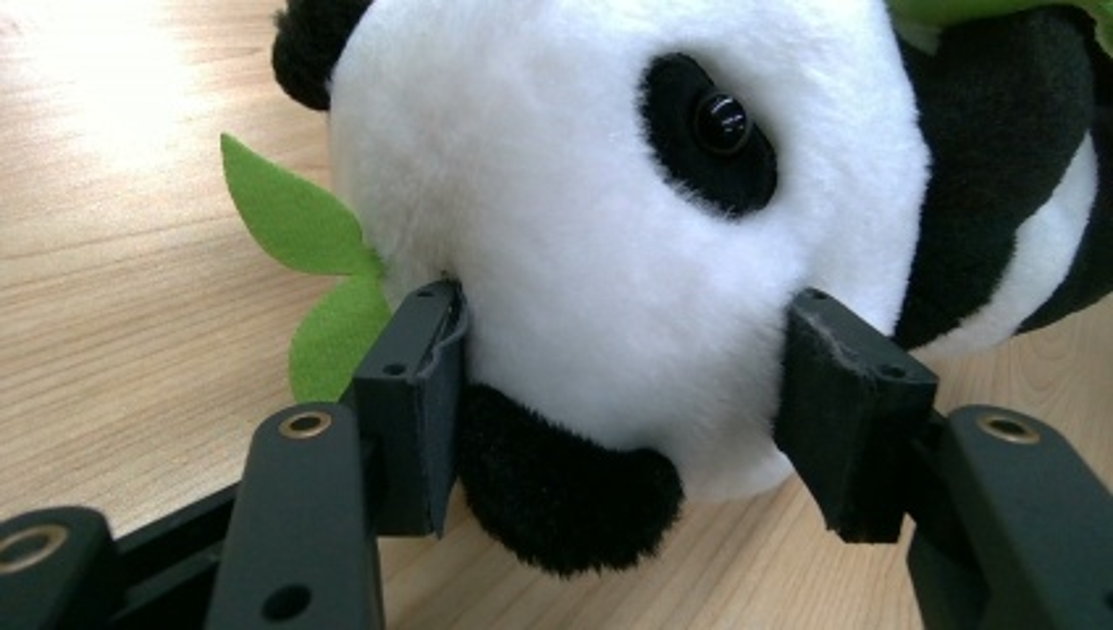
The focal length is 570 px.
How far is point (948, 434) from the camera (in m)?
0.064
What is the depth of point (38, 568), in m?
0.048
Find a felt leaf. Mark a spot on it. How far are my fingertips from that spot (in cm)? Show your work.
Where the fingertips would meet: pixel (605, 352), depth ≈ 11.4 cm
Felt leaf: pixel (345, 321), depth ≈ 10.8 cm
Forward = object depth - fingertip depth = 10.8 - 11.4 = -0.6 cm
Right of the fingertips ≈ -5.0 cm
Down from the fingertips ≈ -0.6 cm
Straight-line distance = √(forward² + right² + down²) = √((-0.6)² + (-5.0)² + (-0.6)²) = 5.1 cm
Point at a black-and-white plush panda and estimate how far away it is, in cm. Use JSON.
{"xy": [647, 164], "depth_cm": 9.4}
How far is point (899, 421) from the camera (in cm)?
6.8
